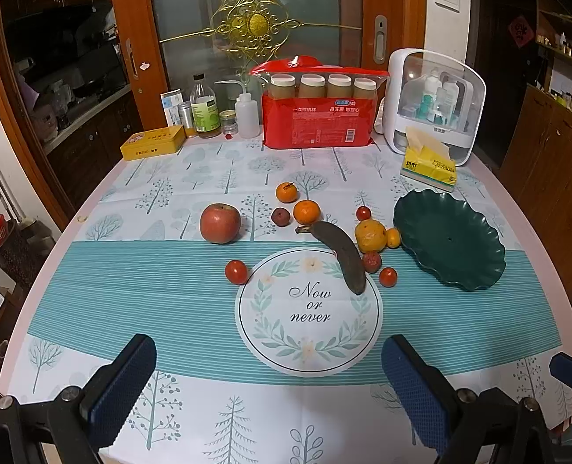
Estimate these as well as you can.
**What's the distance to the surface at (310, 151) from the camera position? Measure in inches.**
26.2 inches.

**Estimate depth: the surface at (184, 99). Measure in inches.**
Around 29.9 inches.

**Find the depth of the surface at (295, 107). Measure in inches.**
22.8 inches from the camera.

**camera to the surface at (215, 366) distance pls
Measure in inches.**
About 11.5 inches from the camera.

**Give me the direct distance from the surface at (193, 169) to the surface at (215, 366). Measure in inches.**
Approximately 18.7 inches.

